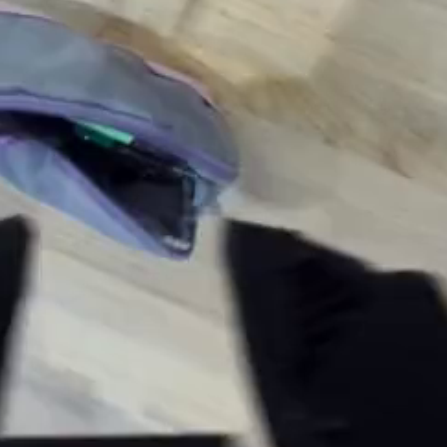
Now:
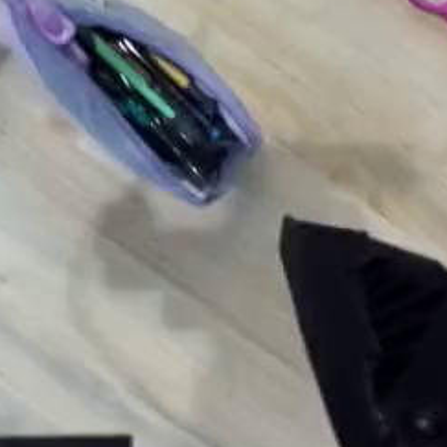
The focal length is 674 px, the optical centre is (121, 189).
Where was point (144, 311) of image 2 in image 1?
[138, 330]
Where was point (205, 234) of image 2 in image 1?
hidden
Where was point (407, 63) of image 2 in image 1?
out of view
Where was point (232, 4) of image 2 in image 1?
out of view
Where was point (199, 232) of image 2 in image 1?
hidden
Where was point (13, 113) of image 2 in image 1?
out of view
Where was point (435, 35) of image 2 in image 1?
out of view
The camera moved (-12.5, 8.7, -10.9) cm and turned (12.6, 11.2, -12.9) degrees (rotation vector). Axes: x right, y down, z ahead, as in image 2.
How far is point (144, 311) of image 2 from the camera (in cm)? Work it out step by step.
Match in image 1: (138, 330)
Lens distortion: small
Without the rotation = (138, 330) rotated by (-12.6, -11.2, 12.9) degrees = (-51, 483)
Parallax in x = -51 - 144 = -195 px
Pixels from centre = -51 - 121 = -172 px
Depth = (focal length * move right - pixels from centre * move ahead) / parallax = (674 * (-12.5) - (-172) * (-10.9)) / (-195) = (-8425 - 1874.8) / (-195) = -10299.8 / (-195) = 52.8 cm
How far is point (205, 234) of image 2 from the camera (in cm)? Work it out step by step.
Match in image 1: hidden, so can't triangulate
Depth: about 52.2 cm
